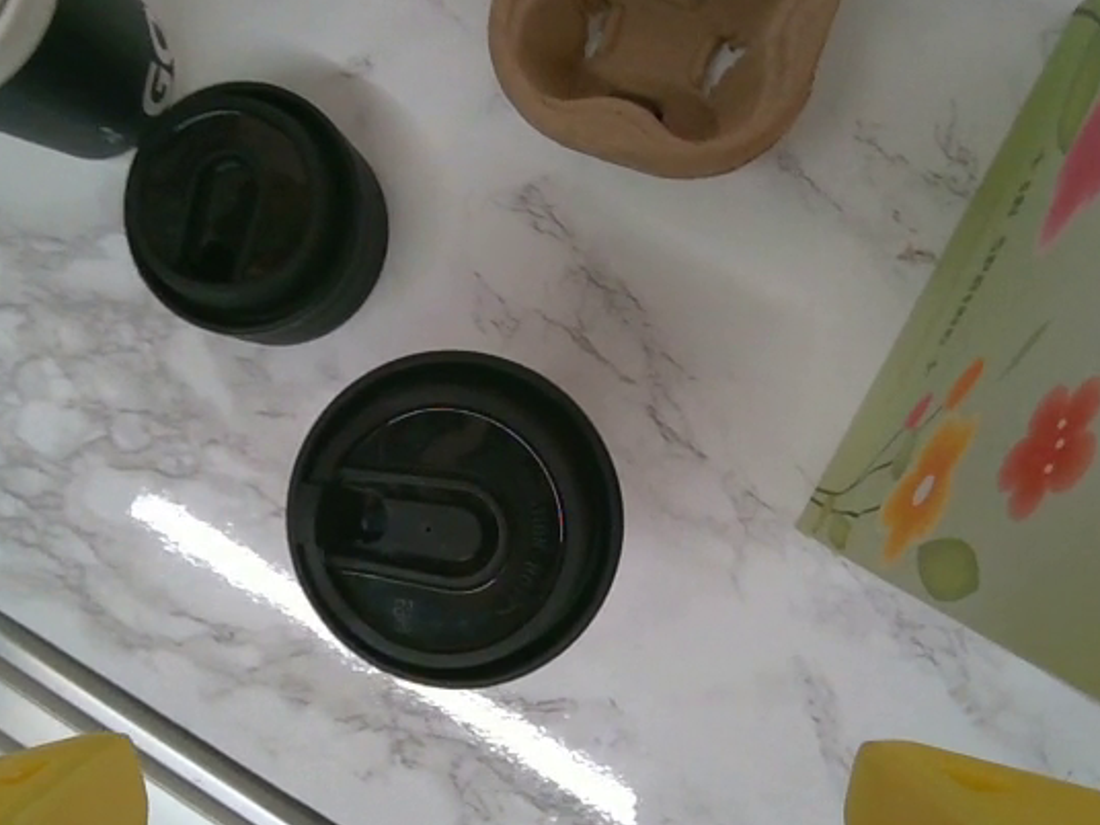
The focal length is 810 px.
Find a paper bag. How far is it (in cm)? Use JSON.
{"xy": [1045, 380], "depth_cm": 16.9}
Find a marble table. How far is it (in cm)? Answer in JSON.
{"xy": [758, 624], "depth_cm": 31.0}
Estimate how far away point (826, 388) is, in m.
0.301
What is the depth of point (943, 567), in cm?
17.4
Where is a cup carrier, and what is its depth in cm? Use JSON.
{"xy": [665, 60], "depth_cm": 29.4}
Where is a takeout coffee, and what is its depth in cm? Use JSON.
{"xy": [454, 516], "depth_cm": 19.6}
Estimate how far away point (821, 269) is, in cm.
29.8
